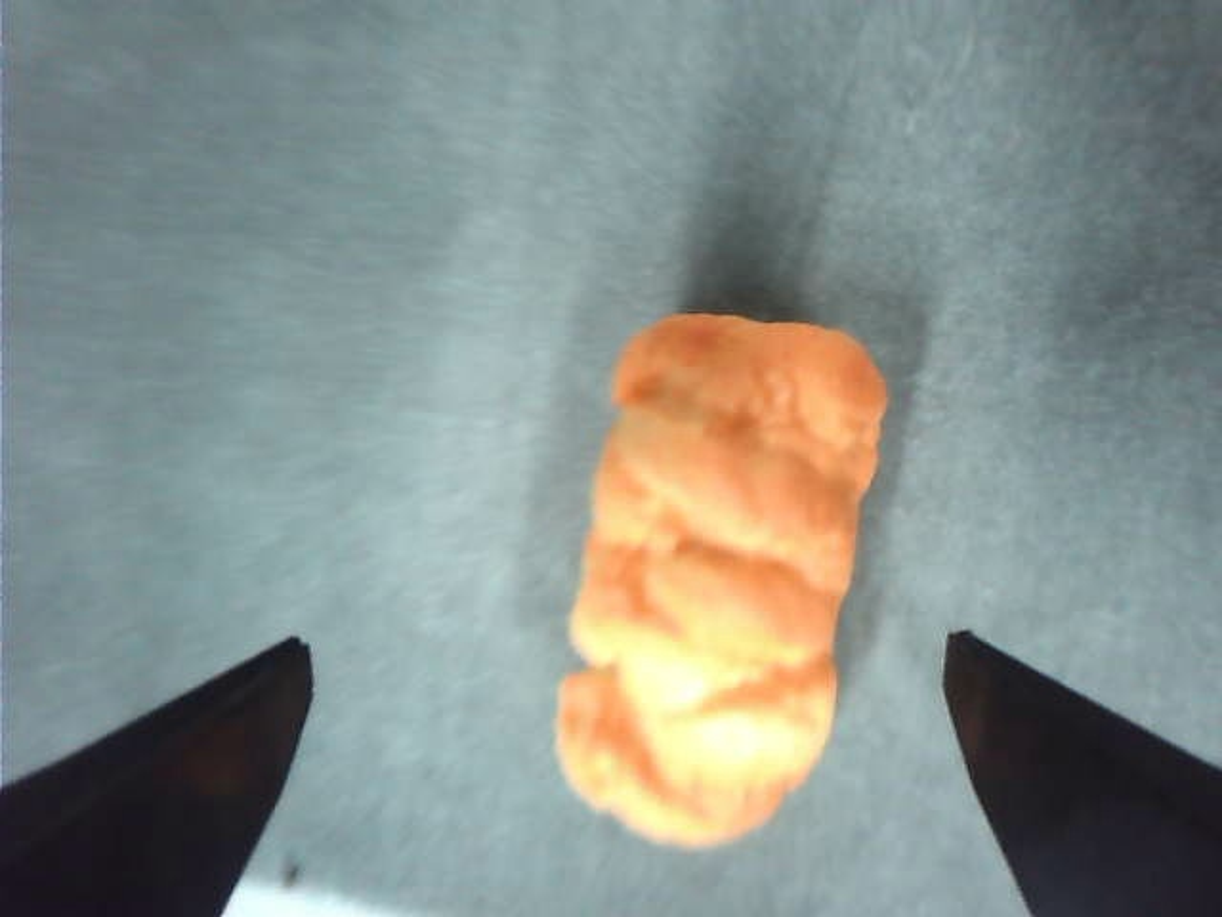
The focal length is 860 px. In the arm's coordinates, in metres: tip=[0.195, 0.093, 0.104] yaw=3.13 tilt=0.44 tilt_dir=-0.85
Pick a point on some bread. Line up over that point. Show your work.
Bread: pixel (715, 575)
Spot straight below the gripper: (696, 603)
Offset right in the image ≈ 0.003 m
Offset up in the image ≈ 0.005 m
Image right, in the arm's axes = (cos(yaw), sin(yaw)) = (cos(3.13), sin(3.13)) = (-1.000, 0.012)
Image up, in the arm's axes = (-sin(yaw), cos(yaw)) = (-0.012, -1.000)
Move = offset right × image right + offset up × image up = 0.003 × (-1.000, 0.012) + 0.005 × (-0.012, -1.000) = (-0.003, -0.005) m
New position = tip + move = (0.195, 0.093) + (-0.003, -0.005) = (0.192, 0.088) m
Distance to move = √((-0.003)² + (-0.005)²) = 0.006 m
Lined up before the move (within 0.02 m)? 0.006 < 0.02, so yes
